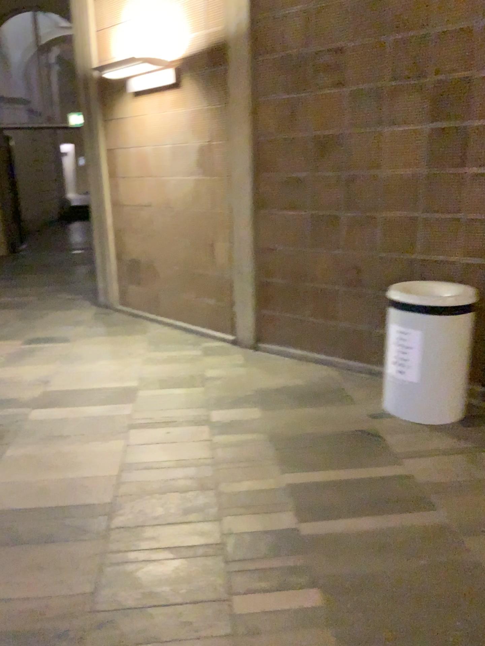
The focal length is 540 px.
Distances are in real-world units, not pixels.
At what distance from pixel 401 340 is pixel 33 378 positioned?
2.54m

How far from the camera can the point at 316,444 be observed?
2.84 meters

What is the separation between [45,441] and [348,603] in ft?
6.00

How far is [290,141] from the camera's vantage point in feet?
12.0

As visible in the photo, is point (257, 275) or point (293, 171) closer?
point (293, 171)

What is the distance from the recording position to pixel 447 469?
8.40ft

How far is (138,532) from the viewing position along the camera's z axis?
7.02ft

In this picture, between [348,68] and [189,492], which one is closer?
[189,492]

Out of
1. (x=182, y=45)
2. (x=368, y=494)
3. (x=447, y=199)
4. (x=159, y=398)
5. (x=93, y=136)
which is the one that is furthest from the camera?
(x=93, y=136)

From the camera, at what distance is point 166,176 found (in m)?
4.45

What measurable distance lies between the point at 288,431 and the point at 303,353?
3.51 feet

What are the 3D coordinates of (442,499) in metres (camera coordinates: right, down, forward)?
(0.87, 0.79, 2.32)

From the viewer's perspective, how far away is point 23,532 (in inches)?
84.7

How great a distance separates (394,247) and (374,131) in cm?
72

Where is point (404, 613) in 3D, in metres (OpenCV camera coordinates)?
(0.52, 0.95, 1.73)

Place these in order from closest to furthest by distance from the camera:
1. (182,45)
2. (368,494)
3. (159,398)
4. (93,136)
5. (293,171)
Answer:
1. (368,494)
2. (159,398)
3. (293,171)
4. (182,45)
5. (93,136)

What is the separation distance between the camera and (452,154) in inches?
121

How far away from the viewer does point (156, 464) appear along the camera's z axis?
2658mm

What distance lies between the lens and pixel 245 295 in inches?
162

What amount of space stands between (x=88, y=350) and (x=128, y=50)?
2529mm

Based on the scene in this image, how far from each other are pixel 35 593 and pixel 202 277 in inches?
113

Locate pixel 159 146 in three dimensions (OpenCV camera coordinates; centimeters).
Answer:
(-68, -140, 445)
